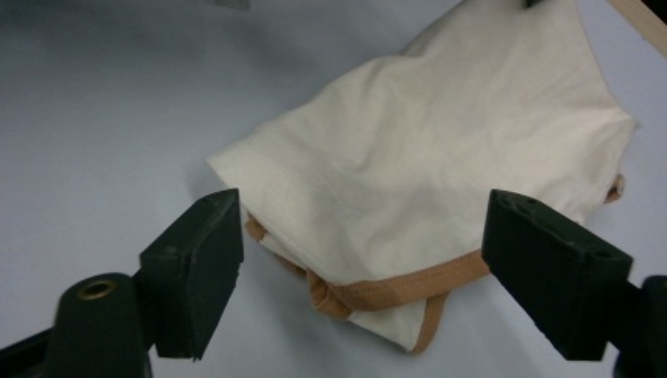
1. How much distance separates the camera from the tan-trimmed cloth near (x=441, y=158) (inches)?
7.7 in.
2. how far away is the surface at (x=112, y=43) from the camera in this shot
Report lengths in inches.
7.5 in.
3. what is distance of the surface at (x=474, y=355) to the camera
Report lengths in inches.
6.0 in.
4. Estimate how far from the lens the surface at (x=364, y=232) is. Report lengths in inches.
6.6 in.
5. If you measured straight from the tan-trimmed cloth near (x=441, y=158) to the surface at (x=634, y=270) with a ruler, what would you get (inches)?
4.8 in.
6. Can you tell how far the surface at (x=634, y=270) is from the camera (inches)?
7.3 in.
7. Quick check: how far is the surface at (x=261, y=98) from the surface at (x=628, y=177) (inches)?
9.1 in.
